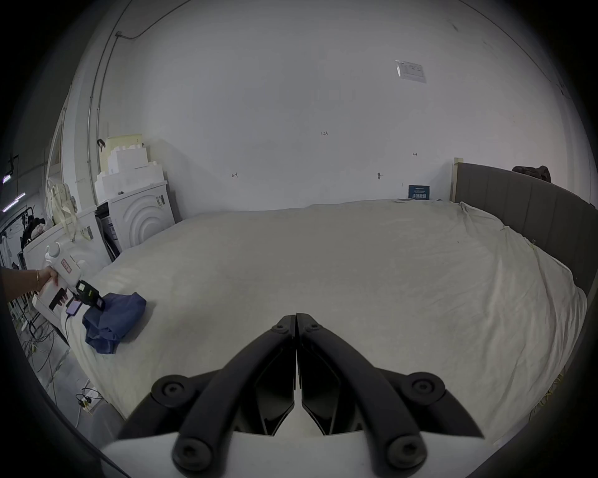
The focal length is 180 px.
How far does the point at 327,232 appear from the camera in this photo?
2.157 ft

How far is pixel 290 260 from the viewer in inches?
19.96

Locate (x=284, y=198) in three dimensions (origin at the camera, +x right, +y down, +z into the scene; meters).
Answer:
(-0.097, -0.275, 1.166)

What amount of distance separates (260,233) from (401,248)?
531 millimetres

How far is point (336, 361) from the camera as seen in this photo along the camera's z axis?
59mm

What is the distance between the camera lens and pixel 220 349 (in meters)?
0.252

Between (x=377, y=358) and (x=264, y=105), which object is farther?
(x=264, y=105)

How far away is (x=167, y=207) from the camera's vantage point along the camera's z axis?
112.7cm

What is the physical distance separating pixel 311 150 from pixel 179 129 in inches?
42.91

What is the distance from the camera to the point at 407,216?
0.731m

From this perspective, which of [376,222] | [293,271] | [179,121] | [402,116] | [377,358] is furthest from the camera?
[179,121]

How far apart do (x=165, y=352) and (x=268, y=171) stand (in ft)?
3.621

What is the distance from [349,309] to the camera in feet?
1.039

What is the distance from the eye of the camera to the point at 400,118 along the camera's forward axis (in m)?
0.838

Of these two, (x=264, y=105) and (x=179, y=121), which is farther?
(x=179, y=121)

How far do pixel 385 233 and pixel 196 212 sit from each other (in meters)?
1.378

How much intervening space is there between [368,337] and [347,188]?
3.228 ft

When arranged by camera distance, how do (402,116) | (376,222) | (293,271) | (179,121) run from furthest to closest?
(179,121)
(402,116)
(376,222)
(293,271)

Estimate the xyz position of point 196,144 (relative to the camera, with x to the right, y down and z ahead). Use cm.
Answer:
(-78.1, -71.6, 107.1)

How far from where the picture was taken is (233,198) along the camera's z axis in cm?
121.2

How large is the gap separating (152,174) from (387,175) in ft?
5.600

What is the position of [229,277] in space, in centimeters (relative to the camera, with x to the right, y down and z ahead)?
(-18.7, 10.4, 44.7)

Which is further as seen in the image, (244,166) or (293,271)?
(244,166)
